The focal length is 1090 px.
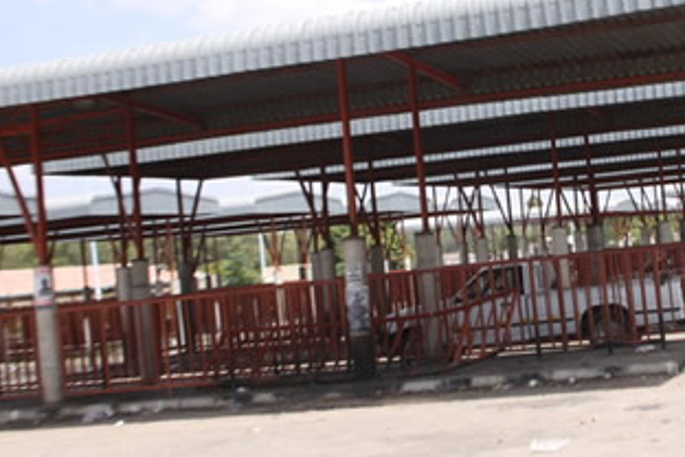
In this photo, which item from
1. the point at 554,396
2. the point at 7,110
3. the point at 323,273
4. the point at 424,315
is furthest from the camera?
the point at 323,273

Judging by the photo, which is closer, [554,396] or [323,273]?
[554,396]

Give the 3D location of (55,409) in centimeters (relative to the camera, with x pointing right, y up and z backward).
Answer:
(-416, -265, -1678)

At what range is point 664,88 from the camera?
2041cm

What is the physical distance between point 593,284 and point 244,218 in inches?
916

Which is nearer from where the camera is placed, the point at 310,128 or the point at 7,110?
the point at 7,110

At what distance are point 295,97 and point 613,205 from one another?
1539 inches

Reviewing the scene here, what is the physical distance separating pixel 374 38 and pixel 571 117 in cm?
1145

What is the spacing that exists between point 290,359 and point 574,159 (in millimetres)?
19443

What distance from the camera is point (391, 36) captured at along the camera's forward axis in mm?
13543

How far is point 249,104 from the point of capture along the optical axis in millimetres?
19608

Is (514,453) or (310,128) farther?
(310,128)

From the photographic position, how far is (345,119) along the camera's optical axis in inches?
618

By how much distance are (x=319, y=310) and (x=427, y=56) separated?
4.05m

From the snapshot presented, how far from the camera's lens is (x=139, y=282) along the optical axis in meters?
18.5

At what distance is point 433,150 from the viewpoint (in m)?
27.4

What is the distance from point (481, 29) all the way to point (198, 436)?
5.84 metres

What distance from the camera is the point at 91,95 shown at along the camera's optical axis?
16010mm

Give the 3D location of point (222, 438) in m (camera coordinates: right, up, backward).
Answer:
(-1.32, -2.35, -12.60)

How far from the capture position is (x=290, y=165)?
28.7 meters

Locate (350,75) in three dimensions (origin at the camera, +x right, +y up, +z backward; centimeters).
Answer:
(13, 245, -1748)

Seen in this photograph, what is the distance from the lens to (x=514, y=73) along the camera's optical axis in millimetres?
17744

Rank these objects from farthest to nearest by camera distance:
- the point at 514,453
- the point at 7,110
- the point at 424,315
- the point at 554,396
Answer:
the point at 7,110
the point at 424,315
the point at 554,396
the point at 514,453
